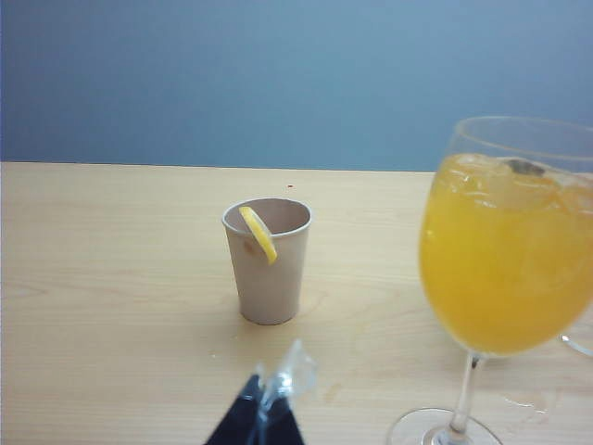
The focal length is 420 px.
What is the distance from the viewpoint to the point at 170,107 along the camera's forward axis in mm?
694

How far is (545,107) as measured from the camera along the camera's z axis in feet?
2.30

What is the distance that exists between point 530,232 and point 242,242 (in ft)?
0.69

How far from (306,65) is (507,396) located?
542 millimetres

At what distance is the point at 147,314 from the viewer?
373 mm

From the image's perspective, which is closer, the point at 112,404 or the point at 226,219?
the point at 112,404

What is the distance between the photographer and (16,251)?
0.47m

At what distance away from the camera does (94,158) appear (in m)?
0.73

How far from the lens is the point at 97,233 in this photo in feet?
1.67

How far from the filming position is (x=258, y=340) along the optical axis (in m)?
0.35

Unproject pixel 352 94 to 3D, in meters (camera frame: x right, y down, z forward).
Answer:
(0.079, -0.212, 0.688)

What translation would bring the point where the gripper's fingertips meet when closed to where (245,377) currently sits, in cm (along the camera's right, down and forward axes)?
(-3.4, 7.6, 21.6)

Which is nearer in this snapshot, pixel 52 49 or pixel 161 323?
pixel 161 323

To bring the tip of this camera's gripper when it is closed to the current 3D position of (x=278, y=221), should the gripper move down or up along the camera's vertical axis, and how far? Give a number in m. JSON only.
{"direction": "up", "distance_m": 0.040}

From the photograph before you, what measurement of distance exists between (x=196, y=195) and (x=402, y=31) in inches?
15.71

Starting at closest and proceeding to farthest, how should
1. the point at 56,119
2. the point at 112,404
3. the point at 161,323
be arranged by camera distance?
the point at 112,404
the point at 161,323
the point at 56,119

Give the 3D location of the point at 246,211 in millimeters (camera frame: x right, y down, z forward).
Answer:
(-41, -8, 297)

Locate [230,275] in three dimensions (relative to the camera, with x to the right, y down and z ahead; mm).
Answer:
(-76, 53, 430)

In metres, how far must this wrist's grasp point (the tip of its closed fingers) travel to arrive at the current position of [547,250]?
0.12

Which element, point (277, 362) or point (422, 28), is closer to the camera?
point (277, 362)

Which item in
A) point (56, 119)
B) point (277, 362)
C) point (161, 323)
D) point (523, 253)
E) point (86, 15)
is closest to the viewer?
point (523, 253)

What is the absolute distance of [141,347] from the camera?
13.27 inches

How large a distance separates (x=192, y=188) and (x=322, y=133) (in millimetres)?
238

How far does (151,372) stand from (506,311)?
25.5 centimetres

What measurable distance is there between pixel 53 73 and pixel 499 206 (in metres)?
0.73

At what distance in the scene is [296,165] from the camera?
0.74 metres

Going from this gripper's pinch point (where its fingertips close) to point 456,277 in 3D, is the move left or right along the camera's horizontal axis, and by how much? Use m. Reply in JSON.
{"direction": "right", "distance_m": 0.072}
